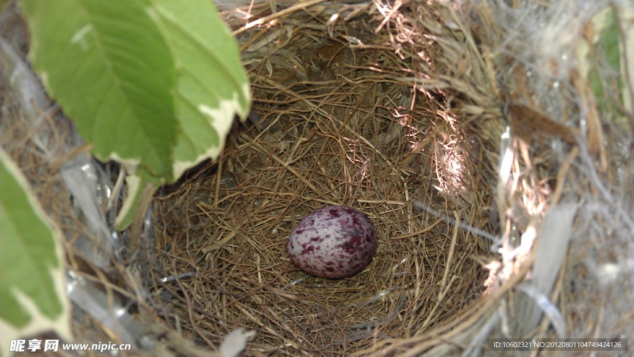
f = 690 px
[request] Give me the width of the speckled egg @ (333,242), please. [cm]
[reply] ~1.7 cm
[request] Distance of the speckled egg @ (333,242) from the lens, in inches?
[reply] ~6.2 in
